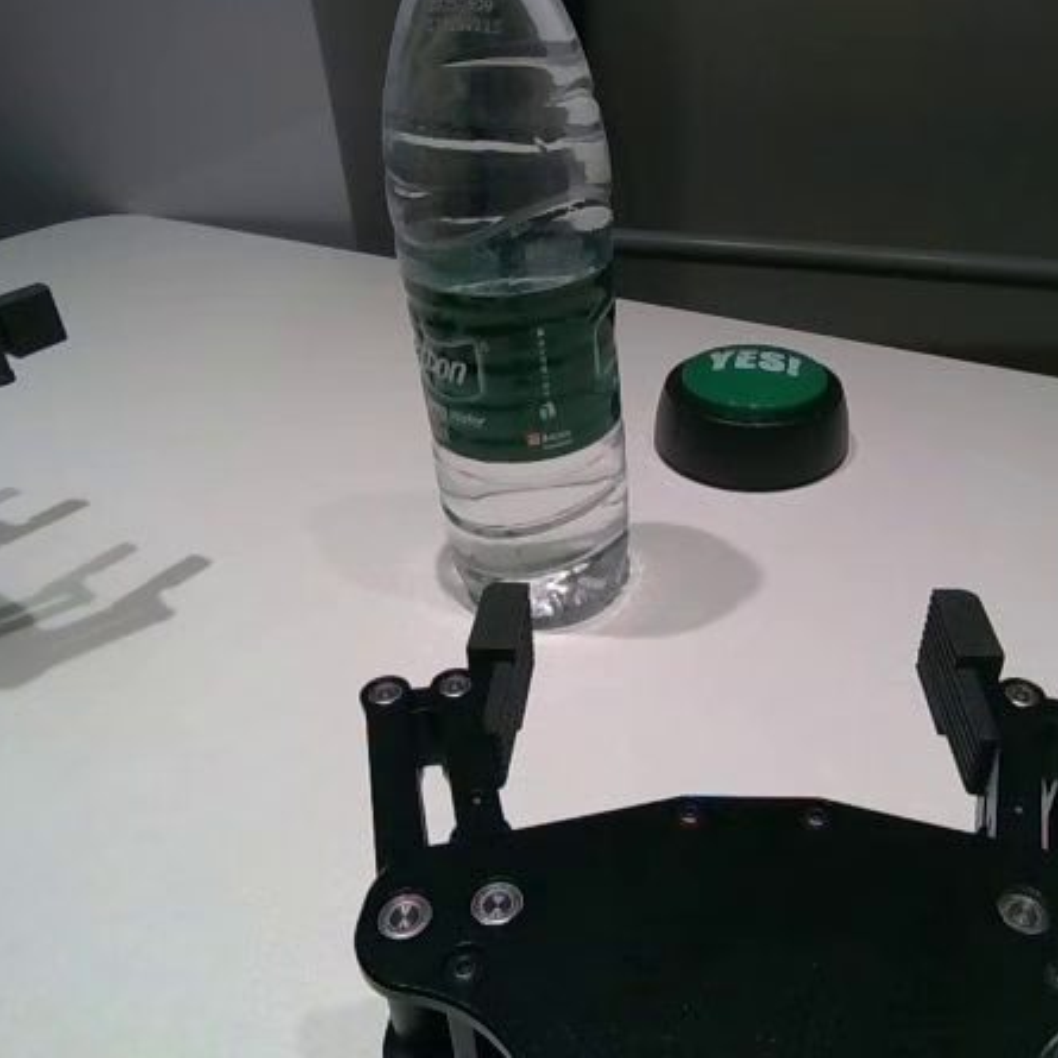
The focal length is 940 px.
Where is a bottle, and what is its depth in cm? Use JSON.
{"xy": [495, 143], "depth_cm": 24.1}
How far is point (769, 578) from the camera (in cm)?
34.8
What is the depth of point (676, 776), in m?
0.271
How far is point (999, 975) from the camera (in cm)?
9.6
